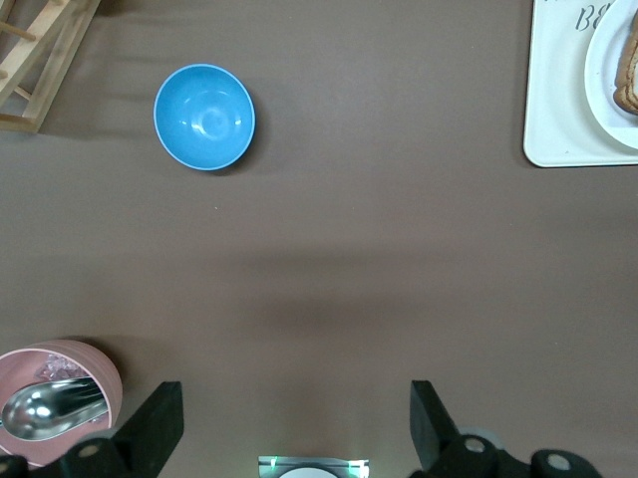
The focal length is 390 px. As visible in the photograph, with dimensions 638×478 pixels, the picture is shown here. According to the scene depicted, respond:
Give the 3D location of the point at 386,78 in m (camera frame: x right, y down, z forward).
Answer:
(0.089, -0.229, 0.532)

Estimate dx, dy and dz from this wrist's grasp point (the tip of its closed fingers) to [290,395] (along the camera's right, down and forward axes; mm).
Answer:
(-42, 191, 476)

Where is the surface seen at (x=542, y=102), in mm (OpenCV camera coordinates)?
(305, -196, 530)

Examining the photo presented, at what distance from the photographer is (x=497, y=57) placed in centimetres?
52.2

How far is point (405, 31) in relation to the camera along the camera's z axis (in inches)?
20.45

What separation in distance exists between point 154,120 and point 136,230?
0.167 meters

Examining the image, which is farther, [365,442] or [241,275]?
[365,442]

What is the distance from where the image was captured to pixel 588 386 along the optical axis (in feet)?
2.027

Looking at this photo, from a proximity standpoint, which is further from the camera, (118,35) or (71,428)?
(71,428)

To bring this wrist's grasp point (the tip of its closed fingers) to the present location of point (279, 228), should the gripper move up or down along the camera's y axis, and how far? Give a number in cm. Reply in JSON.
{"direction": "up", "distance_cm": 8.5}

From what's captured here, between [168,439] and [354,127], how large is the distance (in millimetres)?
483

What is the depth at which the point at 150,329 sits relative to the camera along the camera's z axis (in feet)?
2.050

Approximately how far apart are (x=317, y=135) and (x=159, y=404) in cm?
47.4

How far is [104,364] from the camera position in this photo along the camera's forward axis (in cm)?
58.6

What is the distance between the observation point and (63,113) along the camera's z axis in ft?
1.831

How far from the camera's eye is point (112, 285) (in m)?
0.612

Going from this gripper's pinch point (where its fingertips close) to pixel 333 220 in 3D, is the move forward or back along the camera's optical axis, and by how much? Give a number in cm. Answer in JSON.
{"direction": "forward", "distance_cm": 41.3}

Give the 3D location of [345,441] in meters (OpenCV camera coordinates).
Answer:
(0.039, 0.338, 0.654)

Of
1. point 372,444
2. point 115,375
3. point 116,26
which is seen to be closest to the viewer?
point 116,26

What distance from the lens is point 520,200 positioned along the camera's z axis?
561 millimetres

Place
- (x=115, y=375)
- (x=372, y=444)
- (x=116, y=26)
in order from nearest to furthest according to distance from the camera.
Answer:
(x=116, y=26) < (x=115, y=375) < (x=372, y=444)

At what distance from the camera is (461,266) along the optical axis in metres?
0.584

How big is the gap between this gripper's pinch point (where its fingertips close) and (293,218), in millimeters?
427

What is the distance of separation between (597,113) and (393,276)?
36.3 centimetres

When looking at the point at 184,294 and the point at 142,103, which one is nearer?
the point at 142,103

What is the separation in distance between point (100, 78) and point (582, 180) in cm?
70.7

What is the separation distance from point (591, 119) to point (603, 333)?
32.6 centimetres
